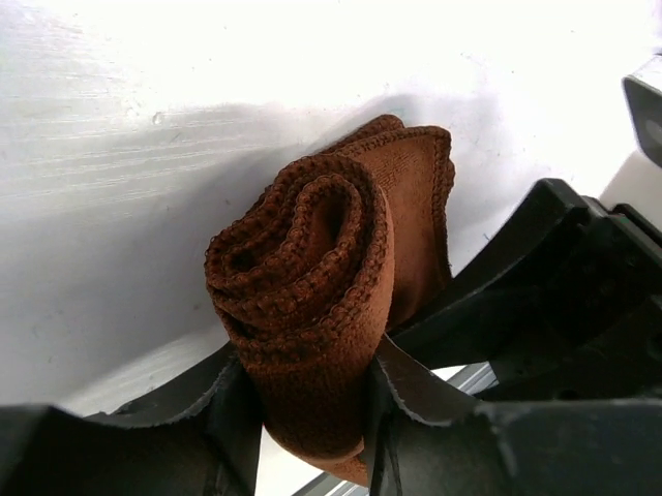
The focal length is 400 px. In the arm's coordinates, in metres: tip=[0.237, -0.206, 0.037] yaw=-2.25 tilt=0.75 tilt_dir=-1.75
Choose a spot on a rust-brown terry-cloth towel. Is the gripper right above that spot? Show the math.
Rust-brown terry-cloth towel: pixel (336, 255)
Spot straight below the gripper: (274, 284)
Gap right in the image ≈ -0.014 m (measured in the arm's xy plane; from this camera angle, the point appears right of the landing spot)
Gap up in the image ≈ 0.043 m
Image right, in the arm's axes = (cos(yaw), sin(yaw)) = (cos(-2.25), sin(-2.25)) = (-0.628, -0.778)
Image up, in the arm's axes = (-sin(yaw), cos(yaw)) = (0.778, -0.628)
Move = gap right × image right + gap up × image up = -0.014 × (-0.628, -0.778) + 0.043 × (0.778, -0.628) = (0.042, -0.016) m
Target = tip + move = (0.237, -0.206) + (0.042, -0.016) = (0.279, -0.222) m
Length of the move = √(0.042² + (-0.016)²) = 0.045 m
Lined up (within 0.02 m)? 0.045 ≥ 0.02, so no
